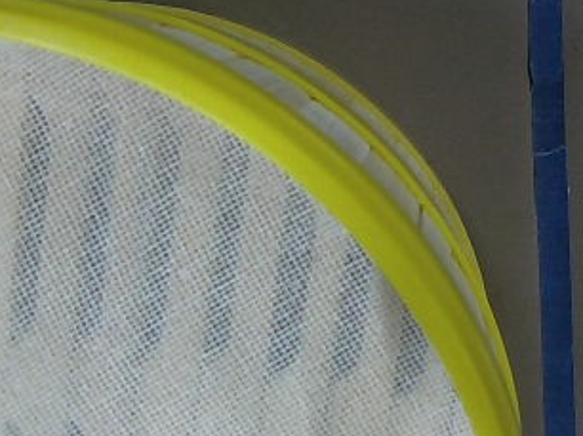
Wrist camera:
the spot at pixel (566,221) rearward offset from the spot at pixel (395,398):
2.8 inches
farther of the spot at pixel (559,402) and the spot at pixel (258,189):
the spot at pixel (559,402)
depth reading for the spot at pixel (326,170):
6.1 inches
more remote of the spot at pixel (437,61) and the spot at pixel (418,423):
the spot at pixel (437,61)
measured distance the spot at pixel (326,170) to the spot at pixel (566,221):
5.4 inches
